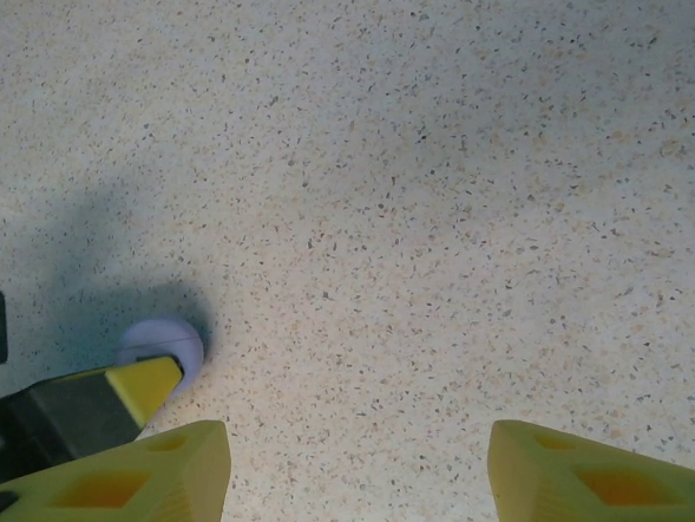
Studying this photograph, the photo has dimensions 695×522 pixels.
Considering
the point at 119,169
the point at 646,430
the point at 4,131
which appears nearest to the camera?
the point at 646,430

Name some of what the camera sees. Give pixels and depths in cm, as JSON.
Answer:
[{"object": "lavender case", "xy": [166, 335], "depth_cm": 27.5}]

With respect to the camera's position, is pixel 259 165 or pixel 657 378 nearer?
pixel 657 378

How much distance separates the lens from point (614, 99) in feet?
0.707

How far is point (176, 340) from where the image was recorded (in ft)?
0.903

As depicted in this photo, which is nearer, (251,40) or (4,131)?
(251,40)

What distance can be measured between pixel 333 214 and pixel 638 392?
0.175 m

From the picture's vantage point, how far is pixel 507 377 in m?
0.221

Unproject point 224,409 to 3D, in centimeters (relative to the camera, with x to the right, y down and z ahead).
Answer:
(-7.6, 9.2, 28.4)

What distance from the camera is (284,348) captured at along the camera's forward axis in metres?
0.272

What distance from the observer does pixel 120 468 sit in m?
0.070

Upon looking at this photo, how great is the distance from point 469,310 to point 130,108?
0.941 ft

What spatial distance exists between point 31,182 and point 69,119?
6.3 centimetres

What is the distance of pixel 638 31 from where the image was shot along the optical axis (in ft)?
0.704

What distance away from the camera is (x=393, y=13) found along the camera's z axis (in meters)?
0.267

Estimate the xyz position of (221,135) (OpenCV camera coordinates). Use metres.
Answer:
(-0.084, -0.083, 0.308)

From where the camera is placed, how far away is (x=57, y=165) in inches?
14.71

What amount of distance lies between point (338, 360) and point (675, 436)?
0.160 meters
